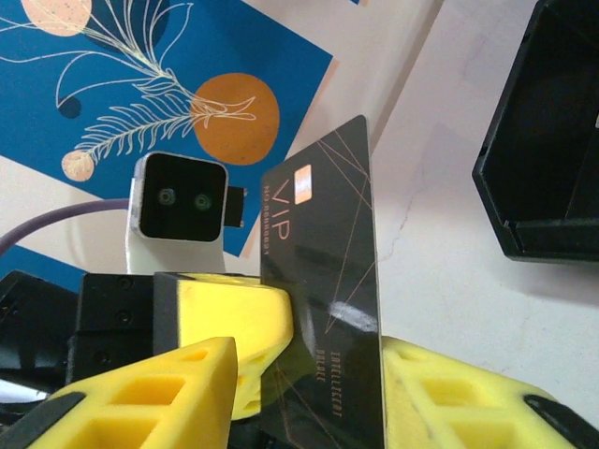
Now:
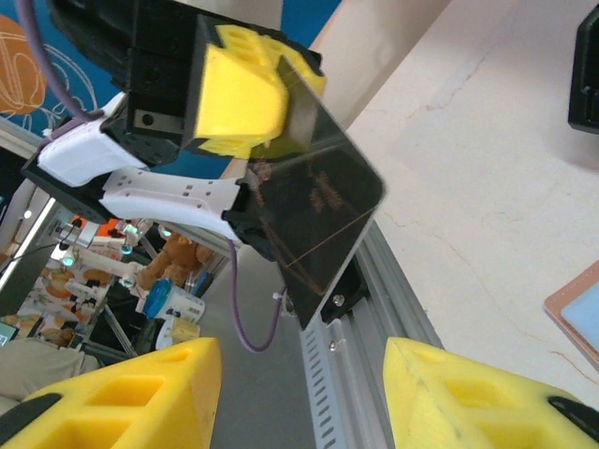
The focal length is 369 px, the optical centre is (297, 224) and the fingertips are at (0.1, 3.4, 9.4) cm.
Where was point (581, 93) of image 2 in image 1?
[504, 227]
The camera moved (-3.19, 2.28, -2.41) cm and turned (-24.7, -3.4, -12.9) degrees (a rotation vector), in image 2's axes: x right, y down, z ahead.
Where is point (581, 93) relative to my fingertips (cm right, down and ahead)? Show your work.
In image 1: (504, 227)
Lens distortion: small, but the shift is too small to rely on once the turn is undone
Depth by eye ≈ 24.2 cm
Right of the camera ≈ 18.9 cm
Down from the camera ≈ -8.7 cm
From the fingertips = (right, down, depth) - fingertips = (18.9, -8.7, 24.2) - (0.1, 3.4, 9.4) = (18.8, -12.1, 14.8) cm
Would the fingertips close on that exact spot? no
